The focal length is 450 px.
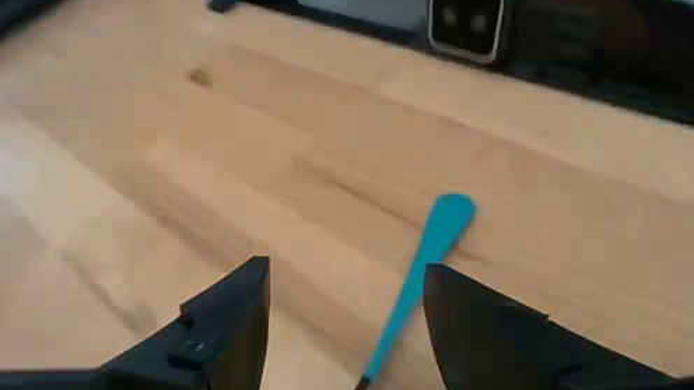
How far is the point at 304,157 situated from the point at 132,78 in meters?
0.179

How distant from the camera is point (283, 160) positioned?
0.831 feet

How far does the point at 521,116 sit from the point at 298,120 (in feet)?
0.402

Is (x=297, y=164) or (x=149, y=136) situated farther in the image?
(x=149, y=136)

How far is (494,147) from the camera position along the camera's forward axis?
0.230m

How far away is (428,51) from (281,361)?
204 millimetres

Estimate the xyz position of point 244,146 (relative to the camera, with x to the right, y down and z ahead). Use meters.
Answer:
(-0.061, -0.029, 0.266)

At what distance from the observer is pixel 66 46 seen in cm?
39.1

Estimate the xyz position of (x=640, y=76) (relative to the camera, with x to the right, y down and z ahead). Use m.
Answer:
(0.149, -0.061, 0.240)

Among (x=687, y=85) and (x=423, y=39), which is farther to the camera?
(x=423, y=39)

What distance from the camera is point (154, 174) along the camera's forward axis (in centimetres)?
26.6

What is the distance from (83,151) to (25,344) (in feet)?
0.443

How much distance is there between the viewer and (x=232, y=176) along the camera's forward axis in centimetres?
25.2

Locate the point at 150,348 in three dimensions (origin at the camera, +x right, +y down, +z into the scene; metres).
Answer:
(-0.028, 0.022, 0.063)

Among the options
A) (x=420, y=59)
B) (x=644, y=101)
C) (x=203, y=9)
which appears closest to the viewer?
(x=644, y=101)

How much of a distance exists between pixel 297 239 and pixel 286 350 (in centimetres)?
5.4

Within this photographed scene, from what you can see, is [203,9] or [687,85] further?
[203,9]

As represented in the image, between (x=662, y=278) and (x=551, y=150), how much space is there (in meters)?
0.073

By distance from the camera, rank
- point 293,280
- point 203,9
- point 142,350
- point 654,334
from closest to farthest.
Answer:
point 142,350 < point 654,334 < point 293,280 < point 203,9

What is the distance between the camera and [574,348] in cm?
6.6

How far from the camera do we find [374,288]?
0.639 feet

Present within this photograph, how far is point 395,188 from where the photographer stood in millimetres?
226

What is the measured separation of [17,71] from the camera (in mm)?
382
